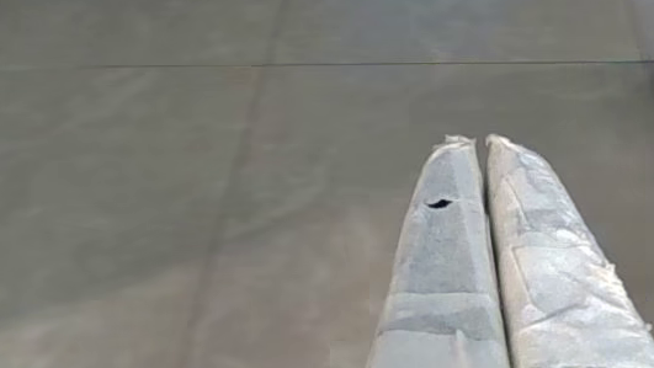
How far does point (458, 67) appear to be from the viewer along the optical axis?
1278 millimetres

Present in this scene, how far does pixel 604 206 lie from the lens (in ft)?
3.35

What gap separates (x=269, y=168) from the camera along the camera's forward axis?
1142mm

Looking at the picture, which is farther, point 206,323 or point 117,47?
point 117,47

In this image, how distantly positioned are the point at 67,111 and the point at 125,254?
1.135 feet

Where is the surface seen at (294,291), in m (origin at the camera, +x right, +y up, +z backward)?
(-0.037, -0.130, -0.970)

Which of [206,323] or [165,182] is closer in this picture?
[206,323]

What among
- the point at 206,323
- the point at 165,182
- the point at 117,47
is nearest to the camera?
the point at 206,323

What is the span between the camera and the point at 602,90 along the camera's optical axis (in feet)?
3.94

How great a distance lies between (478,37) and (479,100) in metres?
0.17

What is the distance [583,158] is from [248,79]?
0.54 m

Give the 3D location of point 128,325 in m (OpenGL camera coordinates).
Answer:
(-0.229, -0.167, -0.960)

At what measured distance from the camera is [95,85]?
4.375ft

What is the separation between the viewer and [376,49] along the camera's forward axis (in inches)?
52.57

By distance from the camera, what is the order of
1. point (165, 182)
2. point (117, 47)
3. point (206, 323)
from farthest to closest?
point (117, 47) → point (165, 182) → point (206, 323)

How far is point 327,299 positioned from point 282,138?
1.032 ft

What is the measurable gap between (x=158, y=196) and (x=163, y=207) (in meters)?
0.03

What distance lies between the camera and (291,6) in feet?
4.81

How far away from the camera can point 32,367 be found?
932 millimetres

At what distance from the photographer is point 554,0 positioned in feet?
4.61

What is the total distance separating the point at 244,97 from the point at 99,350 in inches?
19.04

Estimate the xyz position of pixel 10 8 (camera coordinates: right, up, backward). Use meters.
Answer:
(-0.578, 0.322, -1.551)
